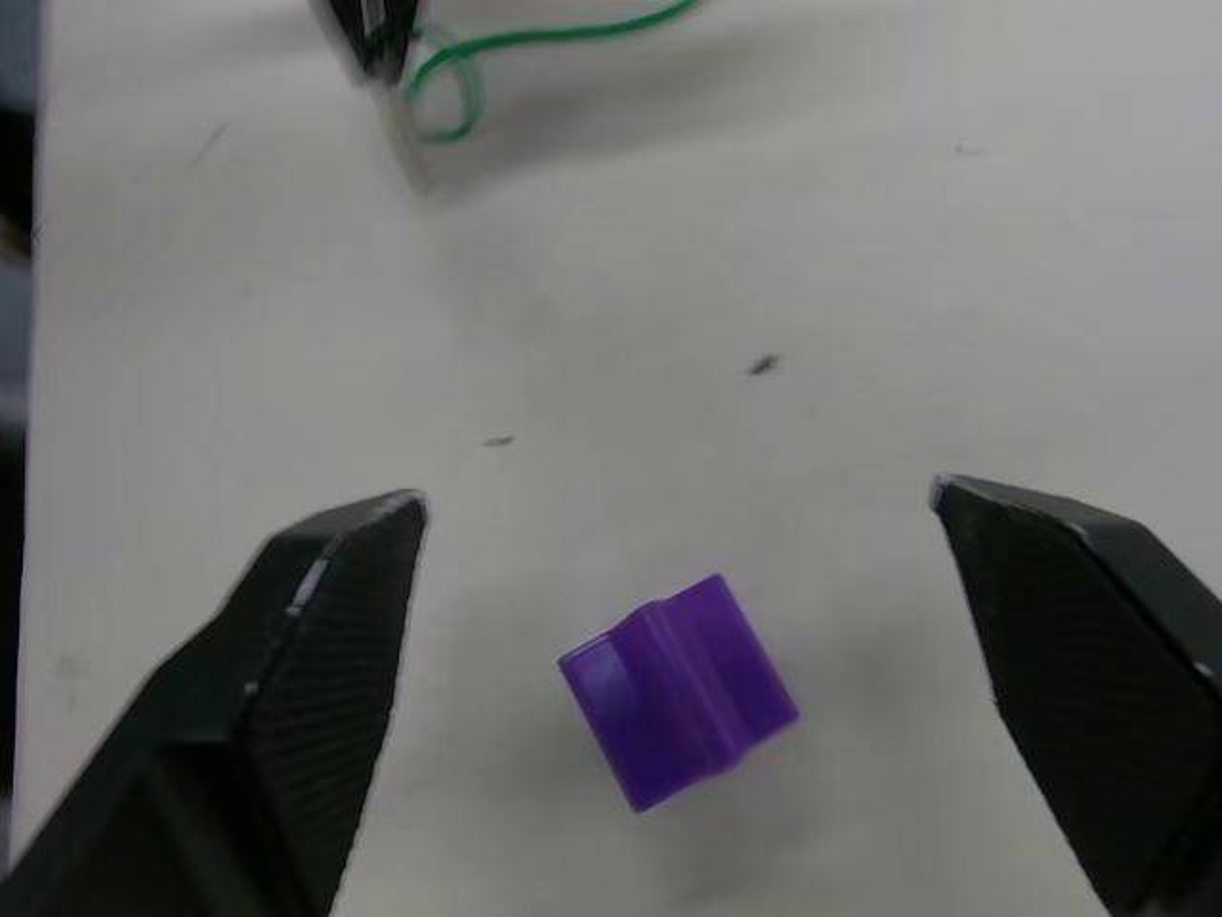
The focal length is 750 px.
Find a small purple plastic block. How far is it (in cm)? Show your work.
Location: (676, 688)
Endpoints: (596, 733), (762, 648)
Size in the image = sqrt((762 - 596)^2 + (733 - 648)^2) = 186 px
True size ≈ 2.8 cm
Distance from the camera = focal length * true size / size in the image = 750 * 2.8 / 186 = 11.3 cm
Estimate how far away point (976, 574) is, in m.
0.09
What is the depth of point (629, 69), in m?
0.20
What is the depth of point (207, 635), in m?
0.06
